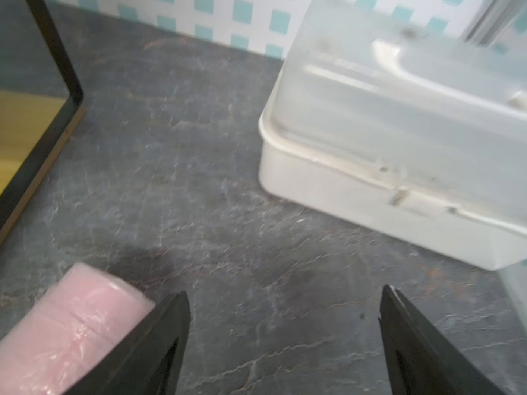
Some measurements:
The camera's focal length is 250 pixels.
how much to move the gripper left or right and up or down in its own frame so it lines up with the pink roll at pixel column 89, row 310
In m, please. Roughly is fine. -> left: 0.10 m; down: 0.03 m
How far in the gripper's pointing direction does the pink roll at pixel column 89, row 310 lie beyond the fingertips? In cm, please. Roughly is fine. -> 2 cm
